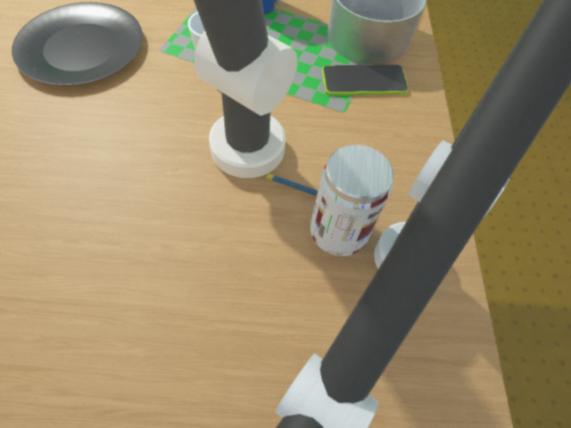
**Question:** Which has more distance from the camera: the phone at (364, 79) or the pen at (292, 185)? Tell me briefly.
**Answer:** Looks like the phone.

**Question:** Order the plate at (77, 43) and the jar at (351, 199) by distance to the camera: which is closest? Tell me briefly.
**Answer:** The jar is closer.

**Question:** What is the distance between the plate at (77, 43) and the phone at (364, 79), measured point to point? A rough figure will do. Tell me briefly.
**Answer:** approx 56 centimetres

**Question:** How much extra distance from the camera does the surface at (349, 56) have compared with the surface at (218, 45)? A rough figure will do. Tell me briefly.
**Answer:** 35 centimetres, approximately.

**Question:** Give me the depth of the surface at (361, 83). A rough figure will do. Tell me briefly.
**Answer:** It's roughly 81 centimetres from the lens.

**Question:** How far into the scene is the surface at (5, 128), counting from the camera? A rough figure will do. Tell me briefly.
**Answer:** 72 centimetres from the camera.

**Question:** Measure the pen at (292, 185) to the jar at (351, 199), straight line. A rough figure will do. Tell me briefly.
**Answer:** approx 19 centimetres

